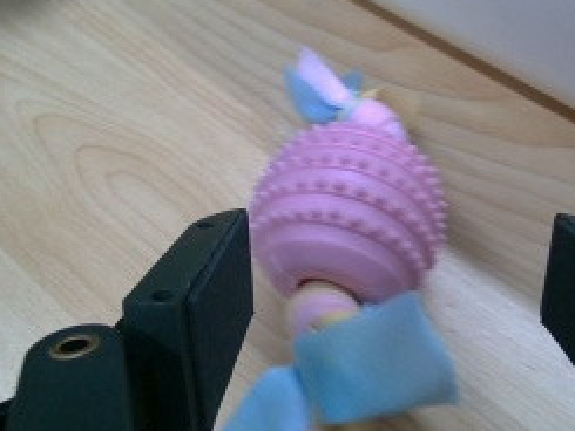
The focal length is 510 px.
Nearer to camera: the point at (45, 226), or the point at (386, 303)? Reply in plain English.

The nearer one is the point at (386, 303).

depth from camera for the point at (379, 223)
Reply in plain English.

It's about 4.9 inches away.

Okay, the point at (221, 204) versus the point at (357, 144): which one's closer to the camera? Reply in plain English.

The point at (357, 144) is the nearer one.

What's the spatial distance between the point at (221, 204) and the point at (45, 226)? Reply in plain English.

~2.6 inches

is the point at (64, 202) behind the point at (325, 214) depth-wise
Reply YES or NO.

YES

how far is the point at (379, 223) from the point at (325, 214) in real life
Reply in plain English.

Approximately 0.5 inches.

